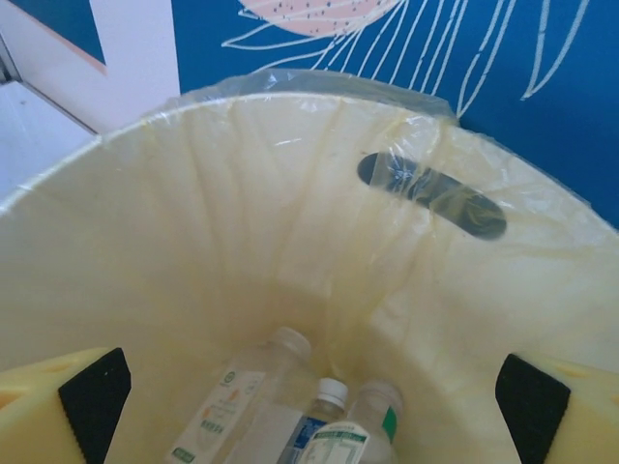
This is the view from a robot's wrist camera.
(1) In three-dimensional space, how far apart are the spot at <177, 220> and the spot at <77, 120>, in inches?
Solution: Just about 19.0 inches.
(2) Please determine whether the spot at <65, 95> is closer to the camera than the spot at <338, 168>. Reply YES or NO.
Solution: NO
(3) Work out how far the spot at <65, 261> is from the camera's viewpoint. Answer in inches.
Solution: Estimated at 5.7 inches.
